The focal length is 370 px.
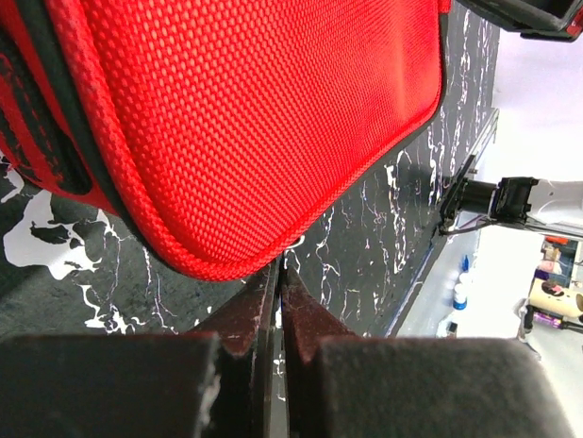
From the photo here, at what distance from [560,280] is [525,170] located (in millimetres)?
2529

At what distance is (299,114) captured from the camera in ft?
0.373

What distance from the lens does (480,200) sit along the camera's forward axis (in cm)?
70.3

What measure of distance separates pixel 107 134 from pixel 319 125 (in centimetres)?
6.8

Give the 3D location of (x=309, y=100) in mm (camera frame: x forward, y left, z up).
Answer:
(116, -6, 37)

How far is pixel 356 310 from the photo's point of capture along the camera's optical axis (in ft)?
1.448

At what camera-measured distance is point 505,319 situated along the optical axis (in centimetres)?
258.2

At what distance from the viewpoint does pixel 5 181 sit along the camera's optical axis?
12.9cm

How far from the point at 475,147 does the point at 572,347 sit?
2697 mm

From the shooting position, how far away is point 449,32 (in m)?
0.485

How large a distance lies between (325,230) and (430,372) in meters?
0.304

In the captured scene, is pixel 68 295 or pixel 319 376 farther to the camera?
pixel 68 295

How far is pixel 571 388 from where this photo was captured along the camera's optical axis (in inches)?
96.73

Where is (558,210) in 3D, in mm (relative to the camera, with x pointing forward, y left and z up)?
(582, -417, 14)

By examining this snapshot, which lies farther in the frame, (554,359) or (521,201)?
(554,359)

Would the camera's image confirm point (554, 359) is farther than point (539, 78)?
Yes

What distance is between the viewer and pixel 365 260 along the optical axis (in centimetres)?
42.8

